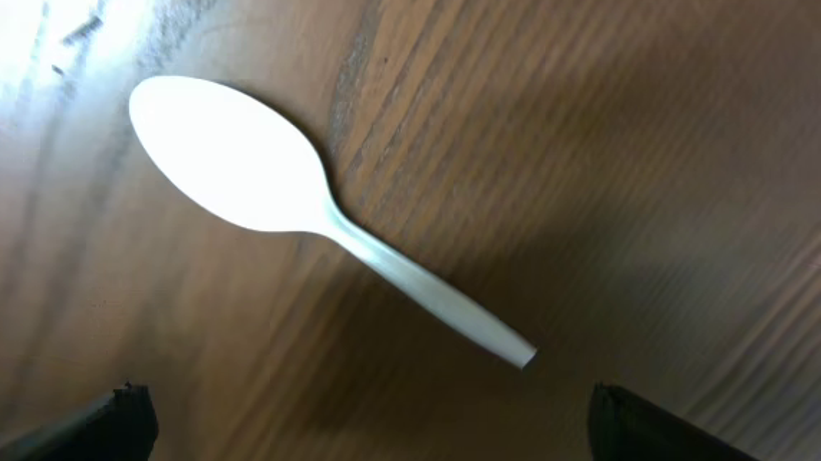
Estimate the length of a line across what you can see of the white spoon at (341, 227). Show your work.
Real size: about 17.5 cm
Edges: (134, 89), (533, 355)
Apparent size = sqrt((533 - 134)^2 + (355 - 89)^2) = 480 px
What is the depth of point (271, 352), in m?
0.18
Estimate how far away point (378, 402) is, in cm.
19.3
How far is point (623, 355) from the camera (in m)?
0.20
